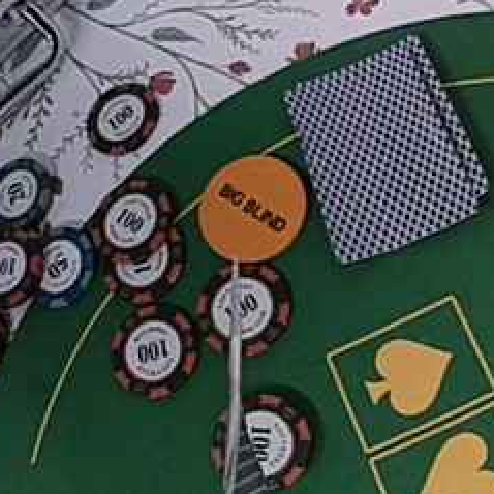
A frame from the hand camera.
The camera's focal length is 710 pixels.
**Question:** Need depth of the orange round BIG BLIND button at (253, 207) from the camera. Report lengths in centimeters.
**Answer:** Maybe 30.2 centimeters.

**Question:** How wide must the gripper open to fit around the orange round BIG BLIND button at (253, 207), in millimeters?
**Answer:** It's about 48 millimeters across.

